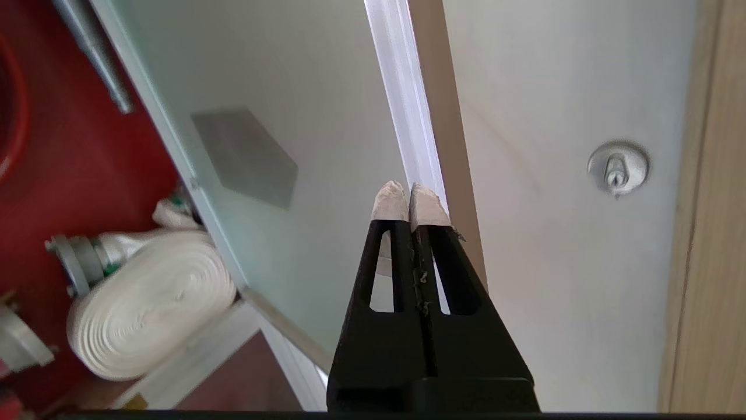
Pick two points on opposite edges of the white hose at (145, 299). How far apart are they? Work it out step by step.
Real size ≈ 17.0 cm
Edge pixels: (121, 268), (181, 345)
Apparent size = √((181 - 121)² + (345 - 268)²) = 98 px
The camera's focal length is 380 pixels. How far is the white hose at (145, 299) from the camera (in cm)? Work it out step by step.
Depth = focal length · real size / apparent size = 380 · 17.0 / 98 = 65.9 cm
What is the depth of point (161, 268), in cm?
64.1
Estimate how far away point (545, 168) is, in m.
0.43
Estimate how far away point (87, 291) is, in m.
0.60
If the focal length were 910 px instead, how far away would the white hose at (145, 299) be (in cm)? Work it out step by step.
Depth = focal length · real size / apparent size = 910 · 17.0 / 98 = 157.9 cm
